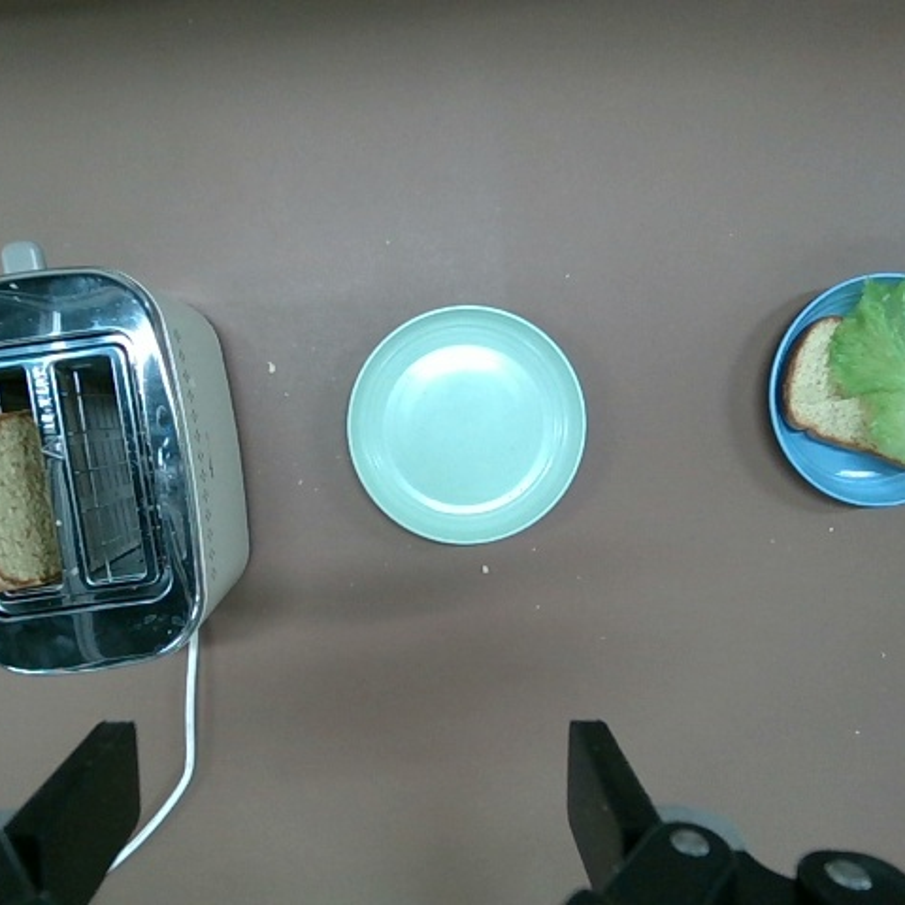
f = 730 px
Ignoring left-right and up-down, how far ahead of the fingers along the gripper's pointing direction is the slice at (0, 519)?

approximately 25.6 cm

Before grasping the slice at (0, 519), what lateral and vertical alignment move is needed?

left by 22.2 cm / up by 0.6 cm

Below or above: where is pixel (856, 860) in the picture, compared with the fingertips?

below

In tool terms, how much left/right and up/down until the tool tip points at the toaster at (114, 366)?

left by 16.3 cm / up by 9.4 cm

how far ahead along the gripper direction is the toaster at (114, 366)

approximately 28.1 cm

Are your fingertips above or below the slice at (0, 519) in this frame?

below

